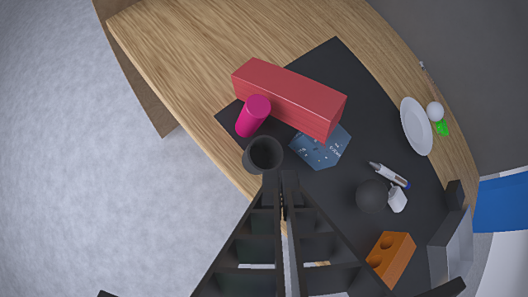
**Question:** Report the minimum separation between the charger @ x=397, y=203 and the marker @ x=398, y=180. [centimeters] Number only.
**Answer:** 0.7

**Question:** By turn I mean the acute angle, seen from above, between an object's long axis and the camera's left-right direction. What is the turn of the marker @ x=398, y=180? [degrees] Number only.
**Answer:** 22

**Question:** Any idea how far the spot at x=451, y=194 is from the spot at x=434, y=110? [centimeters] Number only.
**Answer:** 23.3

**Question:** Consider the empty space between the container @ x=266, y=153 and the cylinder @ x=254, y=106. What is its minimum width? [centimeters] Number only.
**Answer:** 1.2

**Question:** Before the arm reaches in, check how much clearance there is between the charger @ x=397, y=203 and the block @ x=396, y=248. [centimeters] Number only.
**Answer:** 4.0

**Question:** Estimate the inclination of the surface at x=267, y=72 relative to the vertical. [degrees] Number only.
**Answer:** 63

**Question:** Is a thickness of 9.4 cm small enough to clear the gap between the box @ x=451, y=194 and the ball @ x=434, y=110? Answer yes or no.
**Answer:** yes

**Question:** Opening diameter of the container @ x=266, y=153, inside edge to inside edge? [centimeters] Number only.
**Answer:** 3.9

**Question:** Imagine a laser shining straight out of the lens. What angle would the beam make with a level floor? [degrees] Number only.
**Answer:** 69

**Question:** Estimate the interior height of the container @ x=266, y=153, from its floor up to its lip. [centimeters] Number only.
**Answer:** 4.3

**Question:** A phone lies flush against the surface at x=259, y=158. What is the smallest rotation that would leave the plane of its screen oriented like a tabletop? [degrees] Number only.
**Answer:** 0

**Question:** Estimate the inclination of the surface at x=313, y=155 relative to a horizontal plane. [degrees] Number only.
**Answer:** 90

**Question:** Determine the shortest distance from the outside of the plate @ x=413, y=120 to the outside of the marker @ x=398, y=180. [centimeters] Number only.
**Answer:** 7.7

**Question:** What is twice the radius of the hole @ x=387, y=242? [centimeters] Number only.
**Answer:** 2.9

